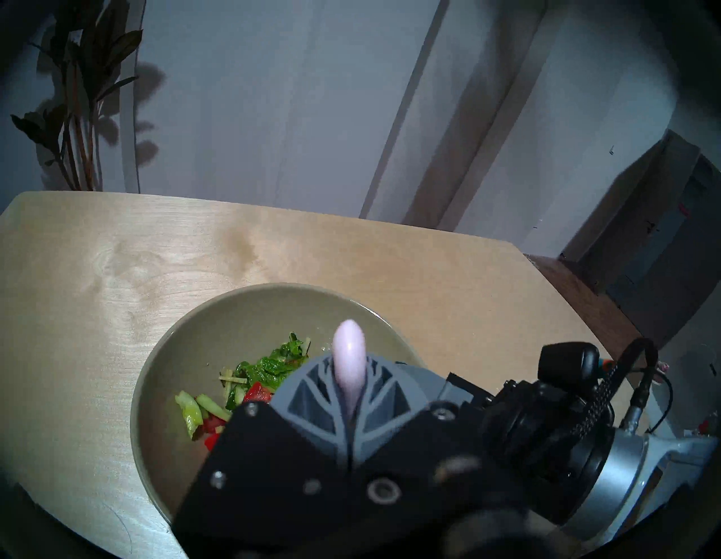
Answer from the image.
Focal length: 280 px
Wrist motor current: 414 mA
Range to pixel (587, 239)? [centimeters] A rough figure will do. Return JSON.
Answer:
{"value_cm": 321}
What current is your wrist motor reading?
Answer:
My wrist motor current reads 414 mA.
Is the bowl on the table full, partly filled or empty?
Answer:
The part of the bowl I can see is only partly filled, with some chopped green and red food.
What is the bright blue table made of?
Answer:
The table isn't bright blue; it's a light tan colour and looks like wood.
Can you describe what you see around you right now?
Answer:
I see a light wooden table with a round bowl holding chopped green and red food, and my gripper is over the bowl with a pink, rounded-tip object between its grey fingers. Another robot arm or mechanical device with black cables is on the right. Behind the table are pale walls or panels and a leafy plant on the left.
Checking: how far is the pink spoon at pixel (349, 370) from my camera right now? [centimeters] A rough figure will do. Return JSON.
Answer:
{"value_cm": 10}
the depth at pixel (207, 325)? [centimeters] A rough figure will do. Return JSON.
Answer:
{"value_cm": 23}
